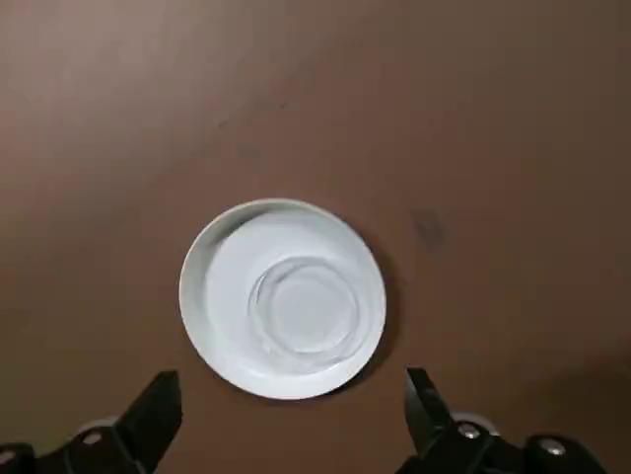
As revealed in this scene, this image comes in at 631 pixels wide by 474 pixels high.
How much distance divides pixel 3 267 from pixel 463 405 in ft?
1.548

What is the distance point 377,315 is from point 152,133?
10.03 inches

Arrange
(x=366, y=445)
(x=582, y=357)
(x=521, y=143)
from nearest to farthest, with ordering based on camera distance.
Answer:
(x=521, y=143), (x=582, y=357), (x=366, y=445)

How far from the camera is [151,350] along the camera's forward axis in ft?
1.253

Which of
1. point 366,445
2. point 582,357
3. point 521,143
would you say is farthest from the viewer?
point 366,445

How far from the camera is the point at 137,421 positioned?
0.352 feet

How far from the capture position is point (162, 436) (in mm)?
123

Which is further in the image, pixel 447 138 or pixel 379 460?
pixel 379 460

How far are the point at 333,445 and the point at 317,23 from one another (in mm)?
385

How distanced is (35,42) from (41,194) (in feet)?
0.439

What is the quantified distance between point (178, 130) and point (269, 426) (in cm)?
29.6

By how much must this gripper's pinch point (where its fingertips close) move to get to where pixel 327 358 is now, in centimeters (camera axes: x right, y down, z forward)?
(1.9, 5.6, 19.6)

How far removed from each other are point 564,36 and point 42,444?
0.635 metres

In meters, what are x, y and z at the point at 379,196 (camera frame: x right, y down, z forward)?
(0.053, -0.036, 0.324)

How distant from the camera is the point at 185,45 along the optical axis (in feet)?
1.051

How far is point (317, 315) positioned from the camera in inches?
13.69

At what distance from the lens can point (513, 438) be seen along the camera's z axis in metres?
0.350

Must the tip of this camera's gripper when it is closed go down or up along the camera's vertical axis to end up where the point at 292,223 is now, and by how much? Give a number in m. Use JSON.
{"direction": "up", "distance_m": 0.068}

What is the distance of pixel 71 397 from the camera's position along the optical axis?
40.5 centimetres

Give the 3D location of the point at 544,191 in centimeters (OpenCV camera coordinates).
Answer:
(18.4, -3.9, 30.7)

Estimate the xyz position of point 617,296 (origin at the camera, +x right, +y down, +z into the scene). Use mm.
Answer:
(250, 48, 315)

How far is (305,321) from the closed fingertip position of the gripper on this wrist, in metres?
0.196

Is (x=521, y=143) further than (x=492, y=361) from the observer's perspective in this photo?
No

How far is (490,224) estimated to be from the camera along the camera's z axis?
317mm

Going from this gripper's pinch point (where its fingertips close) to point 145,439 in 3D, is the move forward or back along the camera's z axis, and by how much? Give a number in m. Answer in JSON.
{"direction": "back", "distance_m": 0.044}

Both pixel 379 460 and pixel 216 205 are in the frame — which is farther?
pixel 379 460

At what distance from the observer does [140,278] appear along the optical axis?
1.207ft
